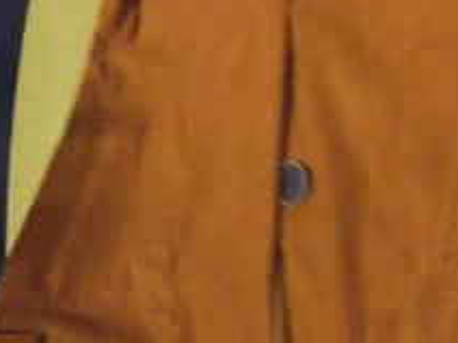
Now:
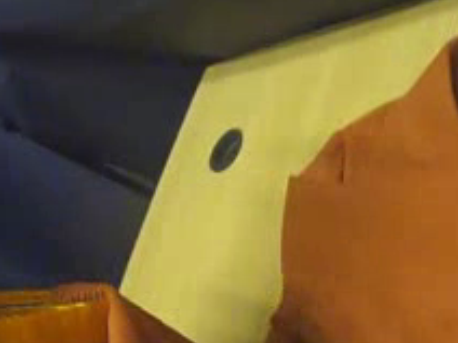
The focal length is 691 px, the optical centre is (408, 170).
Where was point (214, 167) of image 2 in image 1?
out of view
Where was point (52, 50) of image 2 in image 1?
out of view
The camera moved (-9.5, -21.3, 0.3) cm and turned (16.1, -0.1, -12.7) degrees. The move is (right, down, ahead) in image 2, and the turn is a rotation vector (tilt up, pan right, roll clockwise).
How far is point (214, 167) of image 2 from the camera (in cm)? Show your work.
In image 1: out of view, so can't triangulate
Depth ~ 73.8 cm
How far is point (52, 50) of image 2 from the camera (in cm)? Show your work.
In image 1: out of view, so can't triangulate
Depth ~ 74.0 cm
